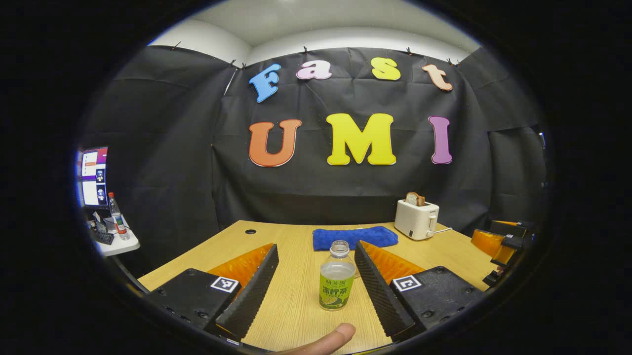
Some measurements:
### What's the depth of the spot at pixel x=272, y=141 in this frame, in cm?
77.6 cm

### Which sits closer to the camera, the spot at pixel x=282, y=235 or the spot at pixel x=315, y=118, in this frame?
the spot at pixel x=282, y=235

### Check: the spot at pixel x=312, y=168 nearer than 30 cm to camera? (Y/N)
N

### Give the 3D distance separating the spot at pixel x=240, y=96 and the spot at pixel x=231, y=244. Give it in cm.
98.0 cm

